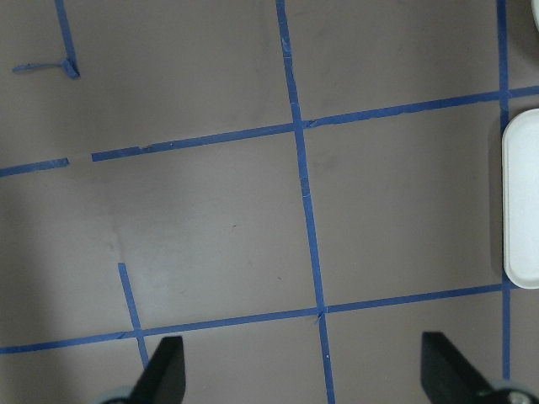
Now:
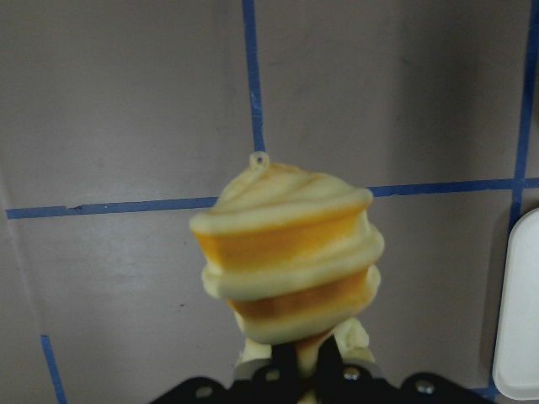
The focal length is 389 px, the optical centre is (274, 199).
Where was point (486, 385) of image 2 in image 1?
[501, 281]
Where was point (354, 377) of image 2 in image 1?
on the gripper
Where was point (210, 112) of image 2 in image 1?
[250, 57]
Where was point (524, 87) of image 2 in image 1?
[497, 14]
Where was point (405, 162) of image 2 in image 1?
[409, 85]
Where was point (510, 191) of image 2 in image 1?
[498, 102]
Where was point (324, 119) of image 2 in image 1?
[341, 54]
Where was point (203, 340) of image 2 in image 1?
[254, 256]
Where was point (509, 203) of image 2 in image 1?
[499, 112]
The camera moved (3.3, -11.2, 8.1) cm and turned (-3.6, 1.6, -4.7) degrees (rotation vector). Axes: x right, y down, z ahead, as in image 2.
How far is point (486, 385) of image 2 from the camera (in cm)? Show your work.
Match in image 1: (501, 281)
Lens distortion: small
Without the rotation = (501, 281) rotated by (3.6, -1.6, 4.7) degrees = (478, 272)
Shift in y = 272 - 385 = -113 px
Pixels from centre = 272 - 199 = 73 px
Depth = (focal length * move down - pixels from centre * move ahead) / shift = (389 * (-11.2) - 73 * 8.1) / (-113) = (-4356.8 - 591.3) / (-113) = -4948.1 / (-113) = 43.8 cm
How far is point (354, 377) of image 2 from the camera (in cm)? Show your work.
Match in image 1: it moves with the camera, so can't triangulate
Depth by eye: about 11.1 cm
